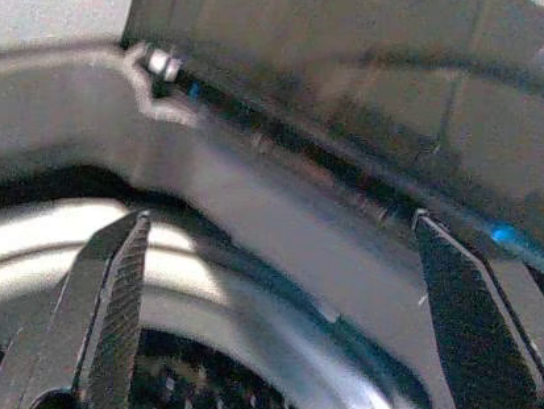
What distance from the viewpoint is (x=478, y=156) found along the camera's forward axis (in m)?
0.306

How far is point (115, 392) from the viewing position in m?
0.082

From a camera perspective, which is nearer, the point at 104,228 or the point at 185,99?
the point at 104,228

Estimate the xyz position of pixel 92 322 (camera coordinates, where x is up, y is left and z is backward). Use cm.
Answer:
(-1.7, 2.6, -7.7)

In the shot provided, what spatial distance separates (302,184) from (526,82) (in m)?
0.144

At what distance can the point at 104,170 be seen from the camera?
0.408 m

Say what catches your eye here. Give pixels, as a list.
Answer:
- open drum (243, 401)

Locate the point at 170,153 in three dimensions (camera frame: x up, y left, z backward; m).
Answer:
(0.038, 0.076, -0.392)

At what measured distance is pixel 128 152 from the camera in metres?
0.407

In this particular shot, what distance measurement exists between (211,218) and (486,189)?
0.616 feet

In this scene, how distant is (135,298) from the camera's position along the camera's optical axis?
9.5 cm

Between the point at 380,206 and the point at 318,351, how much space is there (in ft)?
0.429

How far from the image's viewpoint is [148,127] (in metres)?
0.395

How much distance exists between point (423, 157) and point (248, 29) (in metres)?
0.150

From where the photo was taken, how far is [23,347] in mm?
72

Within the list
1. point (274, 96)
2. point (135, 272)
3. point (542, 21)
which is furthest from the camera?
point (274, 96)

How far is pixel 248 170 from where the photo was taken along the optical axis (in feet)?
1.205
